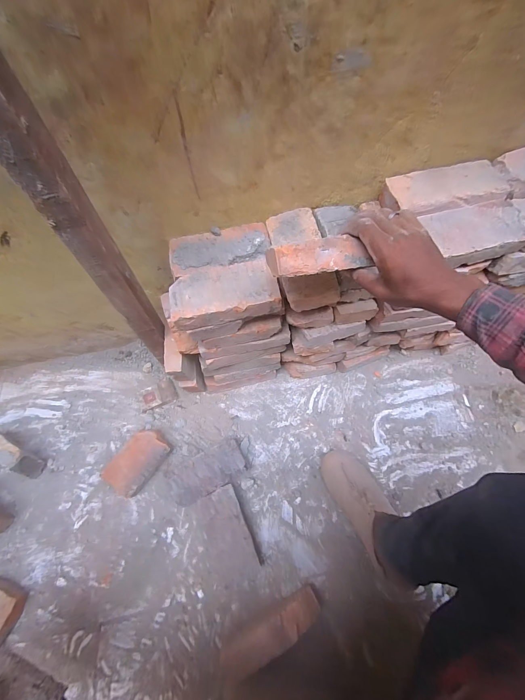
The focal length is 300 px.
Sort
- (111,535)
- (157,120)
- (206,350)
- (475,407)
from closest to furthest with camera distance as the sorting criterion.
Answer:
(157,120)
(206,350)
(111,535)
(475,407)

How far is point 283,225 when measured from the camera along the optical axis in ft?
1.81

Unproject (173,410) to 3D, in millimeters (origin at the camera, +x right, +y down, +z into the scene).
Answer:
(-231, 159, 777)

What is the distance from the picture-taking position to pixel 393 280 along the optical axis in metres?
0.33

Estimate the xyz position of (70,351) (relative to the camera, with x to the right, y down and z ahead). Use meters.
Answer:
(-0.547, 0.005, 0.846)

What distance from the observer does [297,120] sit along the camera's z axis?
437mm

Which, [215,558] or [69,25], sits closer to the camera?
[69,25]

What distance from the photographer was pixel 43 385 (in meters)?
0.85

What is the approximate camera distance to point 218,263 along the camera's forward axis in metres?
0.54

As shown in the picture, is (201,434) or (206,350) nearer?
(206,350)

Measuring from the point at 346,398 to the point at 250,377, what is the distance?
10.18 inches

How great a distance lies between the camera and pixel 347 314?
1.891ft

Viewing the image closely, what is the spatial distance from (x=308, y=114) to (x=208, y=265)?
0.27 m

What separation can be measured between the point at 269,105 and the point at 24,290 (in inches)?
23.38

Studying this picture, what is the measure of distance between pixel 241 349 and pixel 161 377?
0.32 meters

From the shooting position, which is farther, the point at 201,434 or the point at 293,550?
the point at 201,434

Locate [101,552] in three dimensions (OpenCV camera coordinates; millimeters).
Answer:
(-355, 446, 656)

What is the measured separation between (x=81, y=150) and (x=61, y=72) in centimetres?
8.5

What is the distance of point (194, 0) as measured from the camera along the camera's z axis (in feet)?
1.04

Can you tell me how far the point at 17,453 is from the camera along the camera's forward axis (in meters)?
0.67

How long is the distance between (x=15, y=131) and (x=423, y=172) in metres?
0.59

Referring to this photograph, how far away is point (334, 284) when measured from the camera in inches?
19.22

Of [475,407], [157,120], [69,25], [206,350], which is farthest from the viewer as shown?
[475,407]
